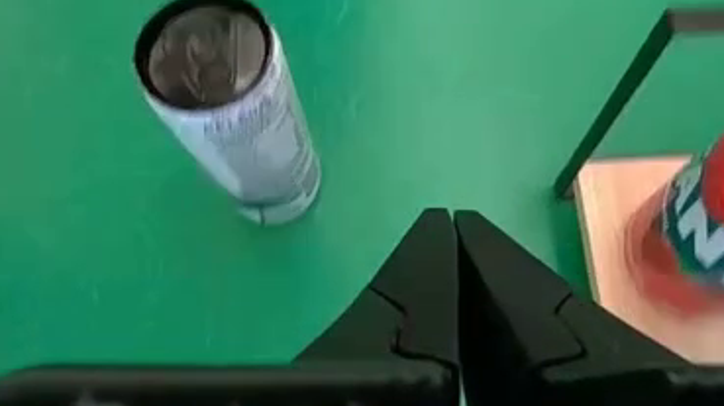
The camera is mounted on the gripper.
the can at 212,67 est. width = 5 centimetres
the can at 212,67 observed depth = 24 centimetres
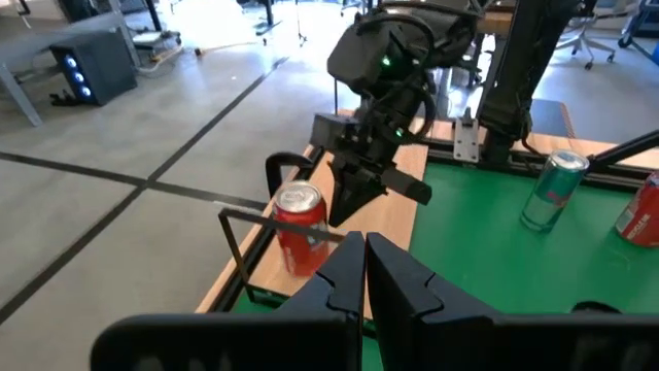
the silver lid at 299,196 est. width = 5 centimetres
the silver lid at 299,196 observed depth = 40 centimetres
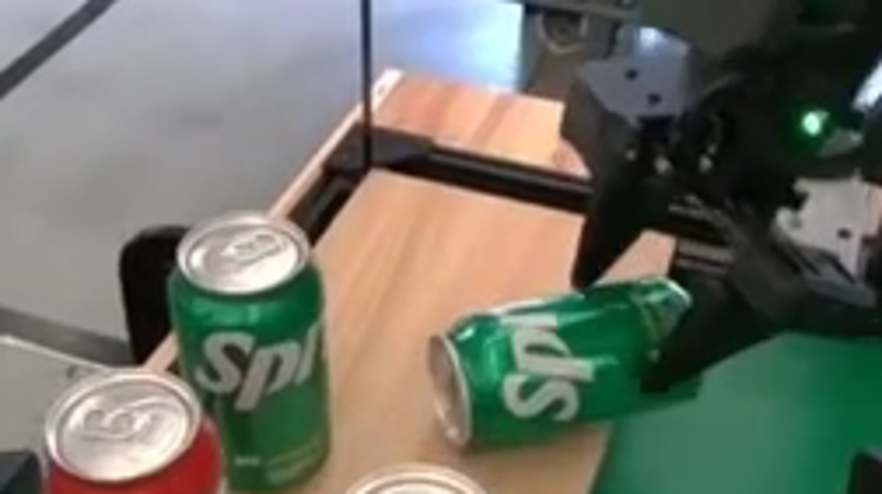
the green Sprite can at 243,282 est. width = 6 centimetres
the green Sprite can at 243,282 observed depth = 46 centimetres
